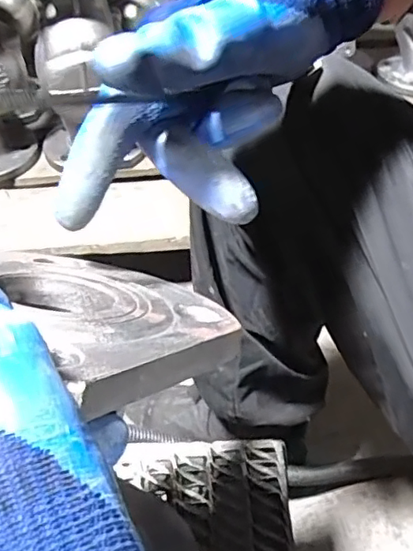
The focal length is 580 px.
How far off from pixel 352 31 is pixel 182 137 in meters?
0.108

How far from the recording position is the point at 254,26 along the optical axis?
247mm

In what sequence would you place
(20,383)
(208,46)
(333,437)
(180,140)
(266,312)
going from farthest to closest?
(333,437)
(266,312)
(180,140)
(208,46)
(20,383)

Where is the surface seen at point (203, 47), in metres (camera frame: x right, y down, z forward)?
(-0.001, -0.096, 0.241)

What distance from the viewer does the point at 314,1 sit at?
268 mm

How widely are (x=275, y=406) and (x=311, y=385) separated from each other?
0.043m

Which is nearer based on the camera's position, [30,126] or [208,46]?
[208,46]

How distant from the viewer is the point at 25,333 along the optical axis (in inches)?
5.64

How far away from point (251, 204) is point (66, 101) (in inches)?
22.66

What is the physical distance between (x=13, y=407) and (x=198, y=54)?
0.565 ft

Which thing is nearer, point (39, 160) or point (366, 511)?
point (366, 511)

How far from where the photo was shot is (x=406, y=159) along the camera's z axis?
365mm

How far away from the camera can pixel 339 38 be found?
30.1 cm

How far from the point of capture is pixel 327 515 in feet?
2.142

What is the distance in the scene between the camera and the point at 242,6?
0.247 metres

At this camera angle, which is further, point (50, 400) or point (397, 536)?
point (397, 536)

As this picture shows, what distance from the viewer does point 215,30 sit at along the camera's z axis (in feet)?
0.793

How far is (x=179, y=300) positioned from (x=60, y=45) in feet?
1.917

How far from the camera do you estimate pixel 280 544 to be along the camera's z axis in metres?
0.428

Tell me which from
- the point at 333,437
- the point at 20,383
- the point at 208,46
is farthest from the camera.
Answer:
the point at 333,437

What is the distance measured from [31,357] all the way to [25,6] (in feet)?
2.857

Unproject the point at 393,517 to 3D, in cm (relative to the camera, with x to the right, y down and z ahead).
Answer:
(20.4, 26.3, 65.0)

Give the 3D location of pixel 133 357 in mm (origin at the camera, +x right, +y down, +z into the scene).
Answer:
(-24, 27, 191)
